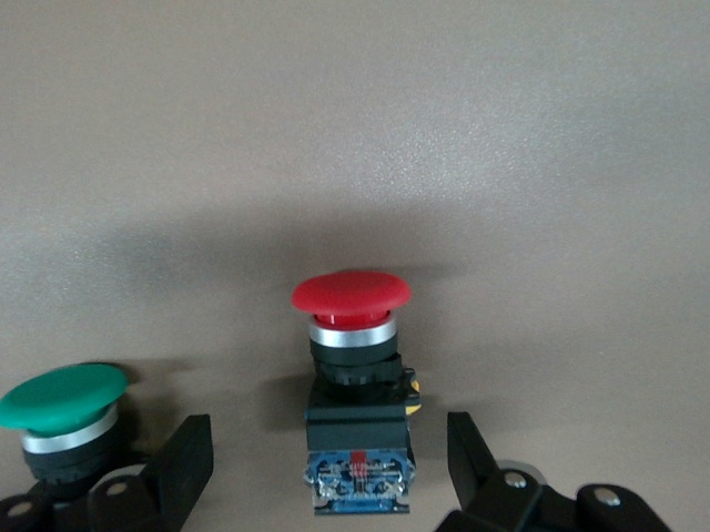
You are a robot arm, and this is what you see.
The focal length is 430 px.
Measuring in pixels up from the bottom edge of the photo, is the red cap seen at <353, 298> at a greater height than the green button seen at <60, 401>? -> yes
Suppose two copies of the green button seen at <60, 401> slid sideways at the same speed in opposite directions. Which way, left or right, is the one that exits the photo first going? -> left
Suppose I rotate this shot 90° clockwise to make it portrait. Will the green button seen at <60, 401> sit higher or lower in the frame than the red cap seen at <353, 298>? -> higher
